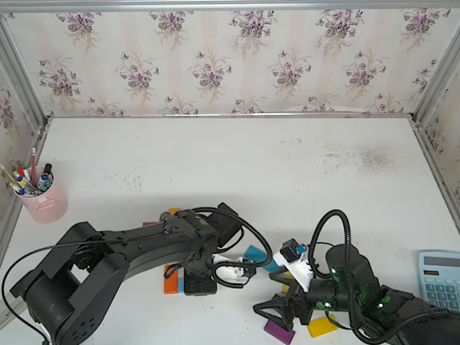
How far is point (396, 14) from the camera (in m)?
1.04
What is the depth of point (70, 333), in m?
0.46
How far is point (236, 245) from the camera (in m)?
0.79
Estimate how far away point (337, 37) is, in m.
1.10
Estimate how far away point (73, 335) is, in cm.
46.9
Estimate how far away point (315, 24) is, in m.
1.06
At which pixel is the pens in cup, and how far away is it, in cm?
(34, 180), 97.0 cm
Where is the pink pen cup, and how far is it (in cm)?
(50, 205), 94.9 cm
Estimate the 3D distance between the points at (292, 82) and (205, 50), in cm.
28.7
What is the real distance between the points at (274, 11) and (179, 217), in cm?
64.4
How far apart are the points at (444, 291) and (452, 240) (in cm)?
16.3
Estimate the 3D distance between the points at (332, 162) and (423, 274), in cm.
37.1
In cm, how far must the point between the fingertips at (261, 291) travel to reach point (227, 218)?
19.1
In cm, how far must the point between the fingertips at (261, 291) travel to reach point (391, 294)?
25.3
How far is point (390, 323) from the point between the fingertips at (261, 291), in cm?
26.6
